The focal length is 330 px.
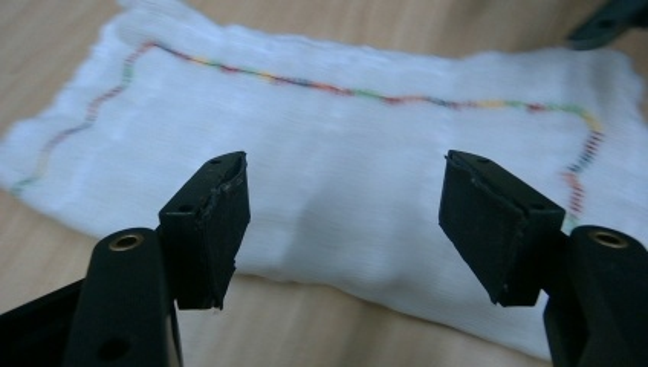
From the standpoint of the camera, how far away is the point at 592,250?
6.6 centimetres

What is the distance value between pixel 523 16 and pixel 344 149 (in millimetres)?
132

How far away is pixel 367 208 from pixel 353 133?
0.039m

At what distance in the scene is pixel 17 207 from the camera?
0.542ft

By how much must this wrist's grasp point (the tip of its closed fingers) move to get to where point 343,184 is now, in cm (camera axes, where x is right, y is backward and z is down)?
(0.4, -4.8, 0.5)

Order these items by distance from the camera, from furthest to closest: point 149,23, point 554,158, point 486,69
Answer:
point 149,23, point 486,69, point 554,158

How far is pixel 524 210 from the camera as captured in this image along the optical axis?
72mm

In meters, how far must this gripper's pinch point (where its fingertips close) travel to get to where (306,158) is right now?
0.057

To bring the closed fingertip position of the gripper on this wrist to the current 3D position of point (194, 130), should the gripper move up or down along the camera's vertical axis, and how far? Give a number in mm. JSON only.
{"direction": "up", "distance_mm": 23}

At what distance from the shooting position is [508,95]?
0.167 meters

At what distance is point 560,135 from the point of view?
0.513ft

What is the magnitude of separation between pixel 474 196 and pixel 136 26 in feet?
0.744

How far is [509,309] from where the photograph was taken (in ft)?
0.421

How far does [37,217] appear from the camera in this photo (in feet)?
0.531

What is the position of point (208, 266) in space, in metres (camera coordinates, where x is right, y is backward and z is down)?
(-0.026, -0.075, 0.019)

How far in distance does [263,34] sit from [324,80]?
5.3cm

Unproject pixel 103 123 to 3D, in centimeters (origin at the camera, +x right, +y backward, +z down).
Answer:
(-12.2, -18.2, -3.4)

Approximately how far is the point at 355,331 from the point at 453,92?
125 mm

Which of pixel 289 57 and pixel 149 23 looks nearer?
pixel 289 57

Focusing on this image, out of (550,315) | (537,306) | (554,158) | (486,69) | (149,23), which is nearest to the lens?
(550,315)

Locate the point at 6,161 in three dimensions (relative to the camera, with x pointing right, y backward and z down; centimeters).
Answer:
(-17.0, -17.7, -1.2)

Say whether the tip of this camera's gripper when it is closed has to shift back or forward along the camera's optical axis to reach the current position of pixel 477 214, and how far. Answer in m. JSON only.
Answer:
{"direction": "back", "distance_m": 0.020}

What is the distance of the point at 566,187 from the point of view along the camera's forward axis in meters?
0.146

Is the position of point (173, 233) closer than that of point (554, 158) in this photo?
Yes

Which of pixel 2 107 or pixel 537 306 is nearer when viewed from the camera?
pixel 537 306

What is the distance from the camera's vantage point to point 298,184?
6.19 inches

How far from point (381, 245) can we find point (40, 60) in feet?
0.772
